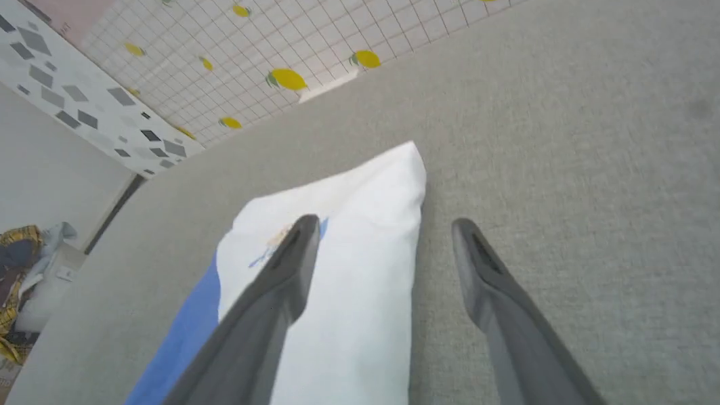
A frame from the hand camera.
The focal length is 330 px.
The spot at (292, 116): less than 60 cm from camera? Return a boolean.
true

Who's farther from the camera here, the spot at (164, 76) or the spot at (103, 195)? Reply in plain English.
Farther: the spot at (103, 195)

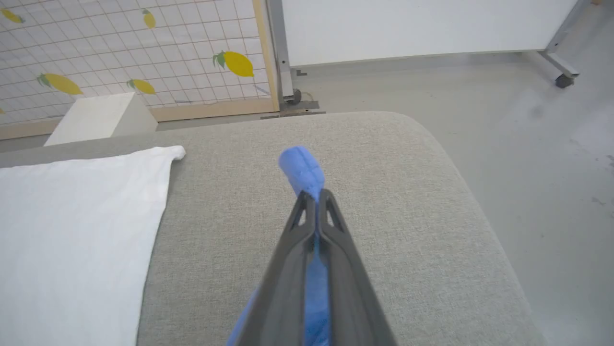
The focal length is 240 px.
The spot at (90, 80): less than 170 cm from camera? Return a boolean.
true

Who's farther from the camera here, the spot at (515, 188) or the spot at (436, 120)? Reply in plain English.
Farther: the spot at (436, 120)

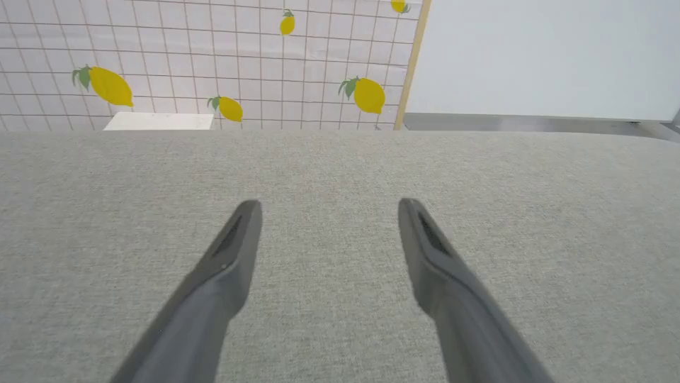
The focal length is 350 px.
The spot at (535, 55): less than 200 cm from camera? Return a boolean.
true

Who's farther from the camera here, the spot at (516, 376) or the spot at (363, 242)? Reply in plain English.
Farther: the spot at (363, 242)

